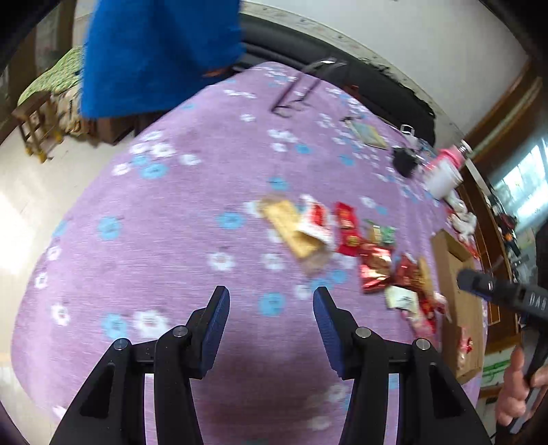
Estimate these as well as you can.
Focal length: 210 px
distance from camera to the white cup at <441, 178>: 16.2 in
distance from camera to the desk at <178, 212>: 7.2 in
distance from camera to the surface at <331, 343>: 3.1 in
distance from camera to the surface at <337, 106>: 18.3 in
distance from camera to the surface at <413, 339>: 8.7 in
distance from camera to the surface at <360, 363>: 2.4 in
